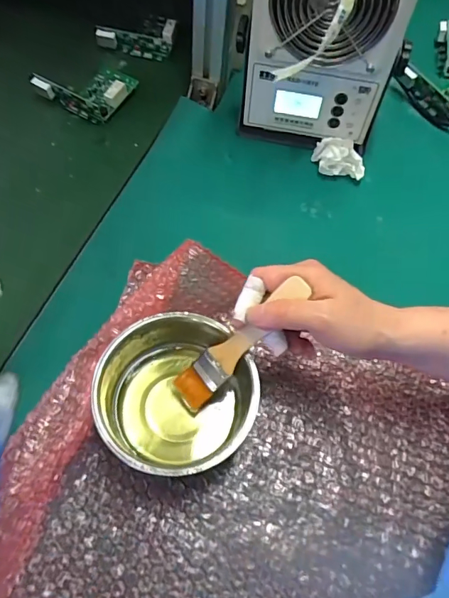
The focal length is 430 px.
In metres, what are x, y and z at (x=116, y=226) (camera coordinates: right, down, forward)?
(-0.132, -0.089, 0.528)

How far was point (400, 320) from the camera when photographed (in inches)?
11.88

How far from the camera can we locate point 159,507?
347 mm

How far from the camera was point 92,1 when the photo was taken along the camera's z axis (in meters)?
0.622

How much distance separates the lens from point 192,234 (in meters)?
0.530

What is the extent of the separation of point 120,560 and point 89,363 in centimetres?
15.6

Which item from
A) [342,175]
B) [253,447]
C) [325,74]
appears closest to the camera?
[253,447]

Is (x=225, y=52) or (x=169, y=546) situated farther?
(x=225, y=52)

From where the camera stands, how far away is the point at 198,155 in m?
0.539

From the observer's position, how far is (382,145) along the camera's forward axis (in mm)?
559

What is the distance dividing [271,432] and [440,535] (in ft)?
0.498

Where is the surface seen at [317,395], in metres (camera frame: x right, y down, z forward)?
(0.085, 0.089, 0.397)

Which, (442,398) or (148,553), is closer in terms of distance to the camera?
(148,553)

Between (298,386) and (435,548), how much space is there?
16.2cm

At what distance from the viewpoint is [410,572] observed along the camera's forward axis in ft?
1.087

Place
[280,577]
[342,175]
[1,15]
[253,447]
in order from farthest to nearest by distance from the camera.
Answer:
[1,15] > [342,175] > [253,447] > [280,577]

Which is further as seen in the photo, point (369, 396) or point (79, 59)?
point (79, 59)

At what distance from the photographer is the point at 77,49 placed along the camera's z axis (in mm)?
633

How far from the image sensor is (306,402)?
1.293 feet

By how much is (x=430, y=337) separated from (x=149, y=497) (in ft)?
0.814

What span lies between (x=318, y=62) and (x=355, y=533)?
1.462ft

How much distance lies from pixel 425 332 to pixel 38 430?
0.987ft

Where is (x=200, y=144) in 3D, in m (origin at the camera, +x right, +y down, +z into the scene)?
(-0.030, -0.194, 0.546)
